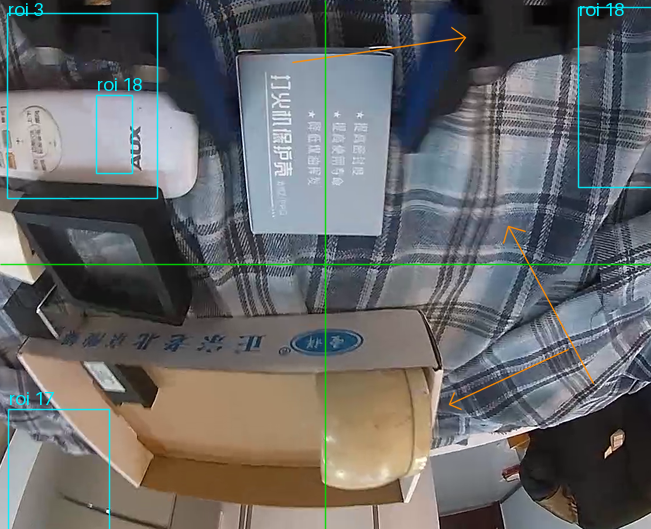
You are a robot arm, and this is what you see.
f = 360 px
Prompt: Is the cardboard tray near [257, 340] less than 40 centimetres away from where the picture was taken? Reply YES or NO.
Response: YES

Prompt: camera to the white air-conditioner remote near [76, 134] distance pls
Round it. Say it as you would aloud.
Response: ten centimetres

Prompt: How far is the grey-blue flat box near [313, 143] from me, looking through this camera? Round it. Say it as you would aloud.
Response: eleven centimetres

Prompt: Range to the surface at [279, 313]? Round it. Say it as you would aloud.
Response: seventeen centimetres

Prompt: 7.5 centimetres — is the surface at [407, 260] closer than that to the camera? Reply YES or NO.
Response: NO

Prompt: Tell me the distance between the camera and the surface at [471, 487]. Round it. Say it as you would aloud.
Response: two hundred fifty-four centimetres

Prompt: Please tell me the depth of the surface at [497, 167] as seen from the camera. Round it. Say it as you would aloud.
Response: thirteen centimetres

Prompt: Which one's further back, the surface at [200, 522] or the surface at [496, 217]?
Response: the surface at [200, 522]

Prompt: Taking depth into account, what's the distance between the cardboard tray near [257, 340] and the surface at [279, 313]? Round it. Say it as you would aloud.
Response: two centimetres

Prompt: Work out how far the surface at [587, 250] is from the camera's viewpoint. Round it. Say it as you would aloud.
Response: fourteen centimetres

